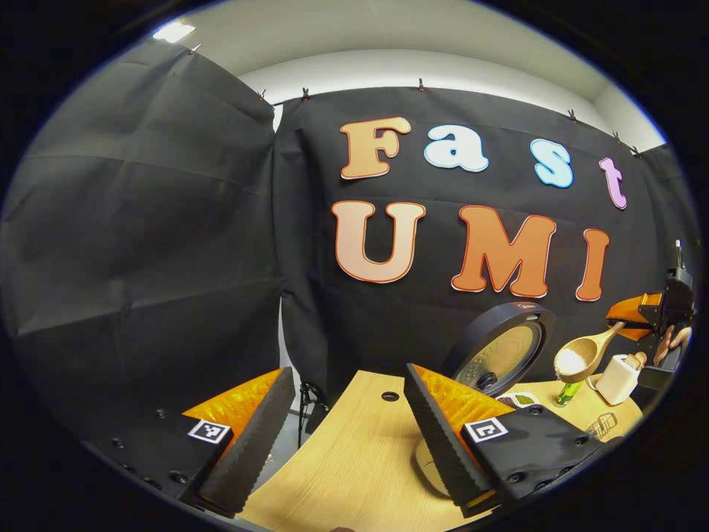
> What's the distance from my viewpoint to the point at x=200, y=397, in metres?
Close to 0.487 metres.
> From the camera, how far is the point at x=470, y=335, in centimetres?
The camera is 29.3 centimetres from the point at x=470, y=335.
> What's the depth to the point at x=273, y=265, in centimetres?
It's roughly 92.1 centimetres from the lens.
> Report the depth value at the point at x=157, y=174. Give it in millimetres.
Maybe 385 millimetres.
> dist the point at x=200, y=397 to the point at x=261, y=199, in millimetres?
My estimate is 832 millimetres.
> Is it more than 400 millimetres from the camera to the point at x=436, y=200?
Yes
